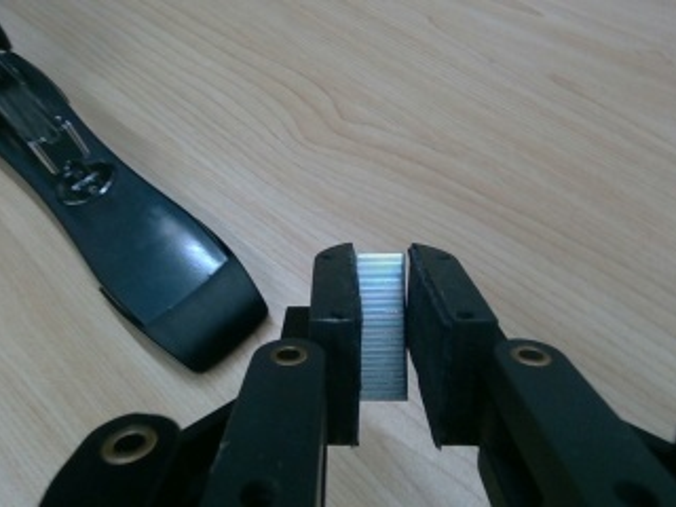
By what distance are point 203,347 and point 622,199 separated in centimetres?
20.5

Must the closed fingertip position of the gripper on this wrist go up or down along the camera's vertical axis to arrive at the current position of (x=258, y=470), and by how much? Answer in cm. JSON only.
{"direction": "down", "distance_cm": 1.7}

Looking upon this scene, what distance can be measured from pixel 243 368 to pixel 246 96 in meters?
0.16

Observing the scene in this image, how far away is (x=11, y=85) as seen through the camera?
21.6 centimetres

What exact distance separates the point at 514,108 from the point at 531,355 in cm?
22.0

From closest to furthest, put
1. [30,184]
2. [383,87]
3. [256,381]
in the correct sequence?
[256,381] → [30,184] → [383,87]

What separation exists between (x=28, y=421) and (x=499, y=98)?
274 millimetres

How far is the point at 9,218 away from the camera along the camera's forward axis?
22.7 cm

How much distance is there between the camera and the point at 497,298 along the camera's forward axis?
0.20 m

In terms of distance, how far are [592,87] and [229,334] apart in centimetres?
24.4

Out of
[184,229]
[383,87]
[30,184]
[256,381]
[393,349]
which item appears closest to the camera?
[256,381]

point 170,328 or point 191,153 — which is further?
point 191,153

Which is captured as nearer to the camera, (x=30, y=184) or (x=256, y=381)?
(x=256, y=381)

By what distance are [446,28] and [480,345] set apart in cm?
27.9

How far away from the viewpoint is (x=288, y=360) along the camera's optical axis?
0.238ft

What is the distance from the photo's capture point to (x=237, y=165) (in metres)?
0.24

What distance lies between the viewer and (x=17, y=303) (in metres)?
0.20

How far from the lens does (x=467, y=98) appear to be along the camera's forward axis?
0.859 ft

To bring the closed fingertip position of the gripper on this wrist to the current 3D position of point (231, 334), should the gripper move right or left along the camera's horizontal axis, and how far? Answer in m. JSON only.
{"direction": "left", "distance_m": 0.052}

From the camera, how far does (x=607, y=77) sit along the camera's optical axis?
26.8cm

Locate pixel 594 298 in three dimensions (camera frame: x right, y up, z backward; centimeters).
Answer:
(10.9, -1.9, -19.4)

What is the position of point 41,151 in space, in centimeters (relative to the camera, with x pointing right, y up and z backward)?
(-12.7, 4.4, -19.7)

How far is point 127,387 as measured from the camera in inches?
7.10

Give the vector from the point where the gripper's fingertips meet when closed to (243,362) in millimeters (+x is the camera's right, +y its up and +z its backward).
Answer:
(-47, -37, -72)

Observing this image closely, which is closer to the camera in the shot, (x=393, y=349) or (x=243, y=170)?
(x=393, y=349)

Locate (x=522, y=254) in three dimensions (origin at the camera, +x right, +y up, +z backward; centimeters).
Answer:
(8.3, 0.0, -20.6)

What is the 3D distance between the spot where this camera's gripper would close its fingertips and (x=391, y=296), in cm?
1.1
